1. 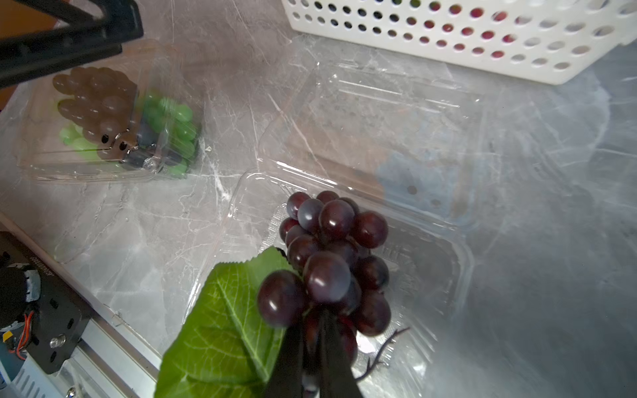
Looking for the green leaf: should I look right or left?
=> left
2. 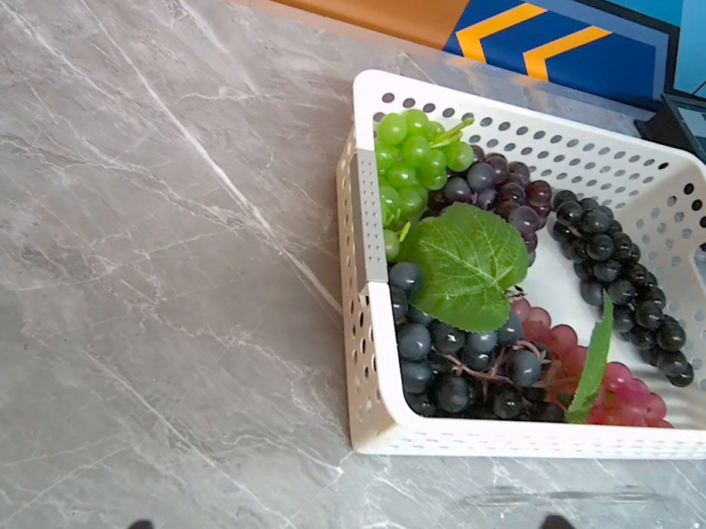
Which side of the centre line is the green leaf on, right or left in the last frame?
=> right
